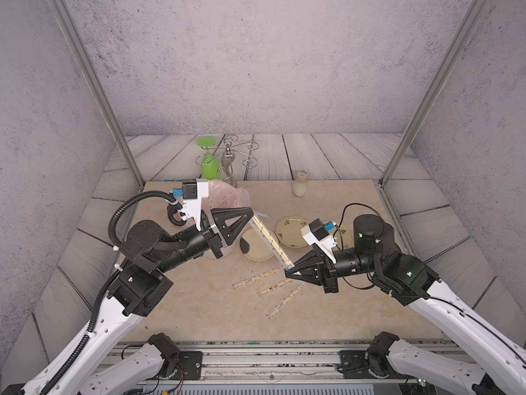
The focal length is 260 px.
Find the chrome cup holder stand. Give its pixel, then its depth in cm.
(229, 150), 92.4 cm
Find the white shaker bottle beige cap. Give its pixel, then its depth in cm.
(299, 188), 116.6 cm
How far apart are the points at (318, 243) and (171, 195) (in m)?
0.298
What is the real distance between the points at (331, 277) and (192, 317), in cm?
52.1
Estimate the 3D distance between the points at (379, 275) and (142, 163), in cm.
106.7
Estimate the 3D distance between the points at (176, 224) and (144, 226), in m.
0.074
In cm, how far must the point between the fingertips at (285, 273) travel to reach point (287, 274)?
0.7
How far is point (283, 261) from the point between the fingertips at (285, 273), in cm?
3.3
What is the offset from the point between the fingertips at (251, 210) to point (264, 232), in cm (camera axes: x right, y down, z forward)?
2.7, 4.5, 1.6
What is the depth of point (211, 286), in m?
0.908
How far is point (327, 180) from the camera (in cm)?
126.1
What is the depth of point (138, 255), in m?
0.395
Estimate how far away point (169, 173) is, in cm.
124.1
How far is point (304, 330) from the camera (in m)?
0.817
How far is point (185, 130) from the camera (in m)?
1.070
